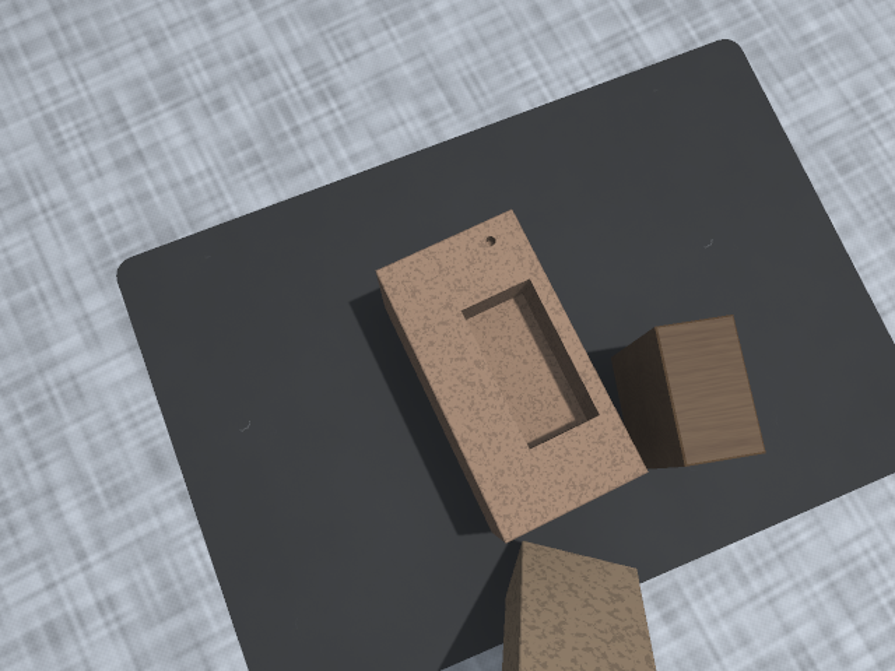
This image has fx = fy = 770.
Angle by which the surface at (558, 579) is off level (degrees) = 58
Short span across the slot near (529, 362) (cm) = 3.2
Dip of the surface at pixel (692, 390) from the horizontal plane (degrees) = 0
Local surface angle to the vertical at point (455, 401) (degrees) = 90
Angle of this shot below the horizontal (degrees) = 79
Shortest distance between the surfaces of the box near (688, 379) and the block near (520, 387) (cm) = 1.2
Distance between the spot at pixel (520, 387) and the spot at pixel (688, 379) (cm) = 7.3
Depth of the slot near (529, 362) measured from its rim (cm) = 2.6
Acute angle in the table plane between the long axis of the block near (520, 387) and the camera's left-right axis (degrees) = 64
